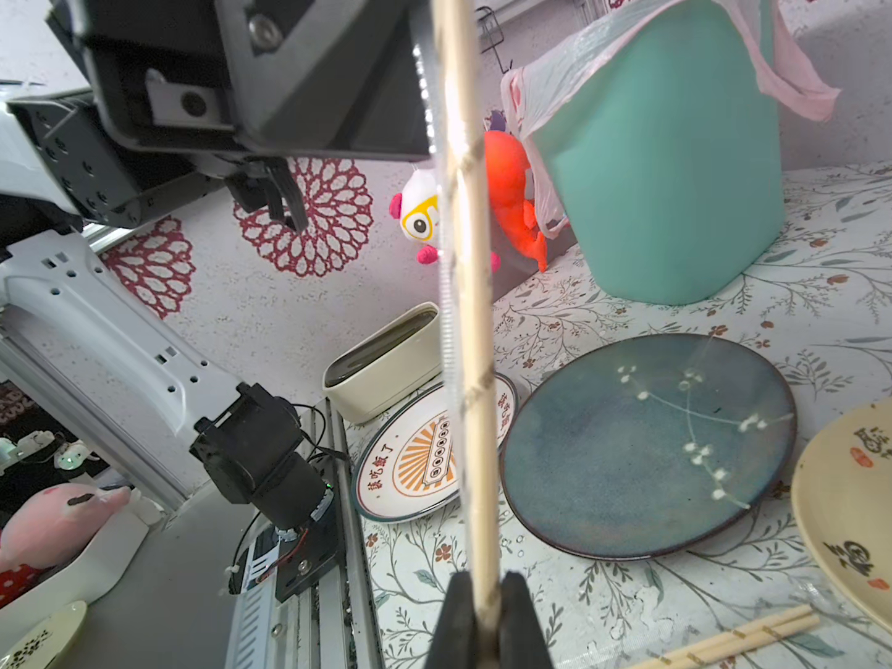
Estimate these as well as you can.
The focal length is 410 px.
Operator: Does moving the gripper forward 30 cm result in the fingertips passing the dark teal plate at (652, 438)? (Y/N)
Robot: Y
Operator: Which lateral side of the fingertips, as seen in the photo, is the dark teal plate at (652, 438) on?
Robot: right
